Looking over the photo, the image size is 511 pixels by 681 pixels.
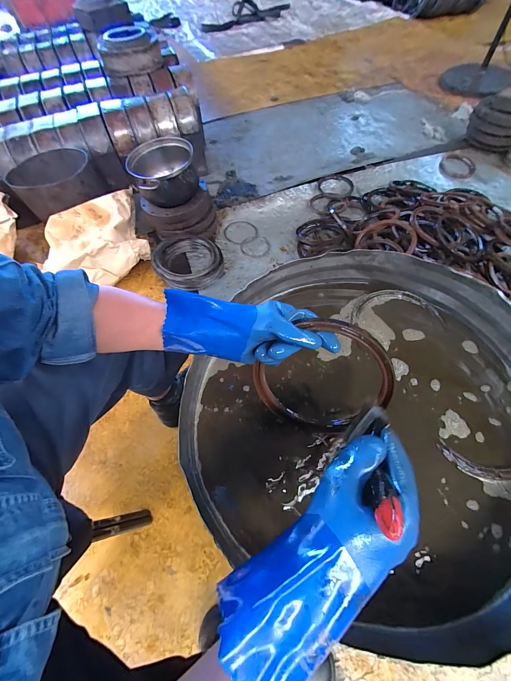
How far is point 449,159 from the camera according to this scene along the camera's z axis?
52.15 inches

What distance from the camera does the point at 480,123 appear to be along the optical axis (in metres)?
1.368

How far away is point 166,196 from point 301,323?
764 mm

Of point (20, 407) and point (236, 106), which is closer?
point (20, 407)

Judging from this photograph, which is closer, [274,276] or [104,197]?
[274,276]

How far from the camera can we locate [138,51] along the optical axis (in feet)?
4.012

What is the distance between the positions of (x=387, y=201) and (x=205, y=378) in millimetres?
1098

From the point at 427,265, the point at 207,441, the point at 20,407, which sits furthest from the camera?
the point at 427,265

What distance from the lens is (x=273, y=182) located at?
127.3 cm

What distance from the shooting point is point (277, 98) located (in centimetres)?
170.0

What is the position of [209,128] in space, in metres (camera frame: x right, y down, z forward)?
(-0.254, -1.176, 1.533)

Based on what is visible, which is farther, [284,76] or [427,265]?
[284,76]

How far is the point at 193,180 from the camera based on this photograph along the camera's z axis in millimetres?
903

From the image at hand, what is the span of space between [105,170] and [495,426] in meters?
1.484

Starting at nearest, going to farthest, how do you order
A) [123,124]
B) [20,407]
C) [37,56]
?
1. [20,407]
2. [123,124]
3. [37,56]

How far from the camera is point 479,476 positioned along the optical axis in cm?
41.1

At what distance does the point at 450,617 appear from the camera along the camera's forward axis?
0.341m

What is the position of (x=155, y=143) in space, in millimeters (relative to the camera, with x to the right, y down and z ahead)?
(-329, -652, 914)

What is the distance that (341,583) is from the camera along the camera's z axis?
8.66 inches

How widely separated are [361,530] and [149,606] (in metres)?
0.614

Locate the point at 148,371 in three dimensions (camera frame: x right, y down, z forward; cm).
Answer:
(-18.1, 5.2, 46.7)

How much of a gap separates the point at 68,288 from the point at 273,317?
0.773 ft

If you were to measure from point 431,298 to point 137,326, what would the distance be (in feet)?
1.776
